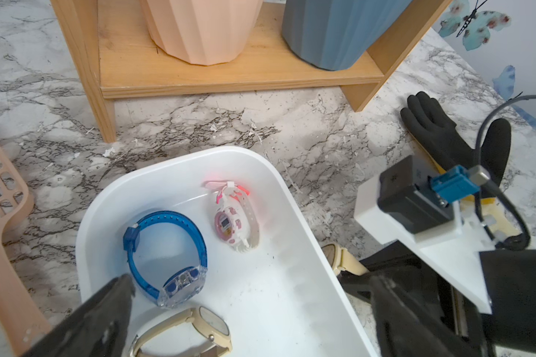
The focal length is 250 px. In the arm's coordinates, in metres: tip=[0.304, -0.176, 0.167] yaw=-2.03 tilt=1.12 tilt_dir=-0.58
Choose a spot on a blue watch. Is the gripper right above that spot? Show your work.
Blue watch: pixel (182, 286)
Going straight down, the gripper lands at: (210, 318)
Offset right in the picture ≈ -0.025 m
Offset up in the picture ≈ 0.018 m
Picture right, in the arm's axes = (cos(yaw), sin(yaw)) = (cos(-2.03), sin(-2.03)) = (-0.443, -0.896)
Picture up, in the arm's axes = (-sin(yaw), cos(yaw)) = (0.896, -0.443)
Move = offset right · picture right + offset up · picture up = -0.025 · (-0.443, -0.896) + 0.018 · (0.896, -0.443) = (0.027, 0.014) m
New position = tip + move = (0.304, -0.176) + (0.027, 0.014) = (0.331, -0.162) m
Length of the move = √(0.027² + 0.014²) = 0.030 m
Lined up (within 0.02 m)? 0.030 ≥ 0.02, so no
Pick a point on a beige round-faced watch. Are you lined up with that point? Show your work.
Beige round-faced watch: pixel (207, 322)
Going straight down, the gripper lands at: (210, 318)
Offset right in the picture ≈ -0.002 m
Offset up in the picture ≈ -0.002 m
Picture right, in the arm's axes = (cos(yaw), sin(yaw)) = (cos(-2.03), sin(-2.03)) = (-0.443, -0.896)
Picture up, in the arm's axes = (-sin(yaw), cos(yaw)) = (0.896, -0.443)
Move = offset right · picture right + offset up · picture up = -0.002 · (-0.443, -0.896) + (-0.002) · (0.896, -0.443) = (-0.001, 0.003) m
New position = tip + move = (0.304, -0.176) + (-0.001, 0.003) = (0.303, -0.173) m
Length of the move = √((-0.001)² + 0.003²) = 0.003 m
Lined up (within 0.02 m)? 0.003 < 0.02, so yes
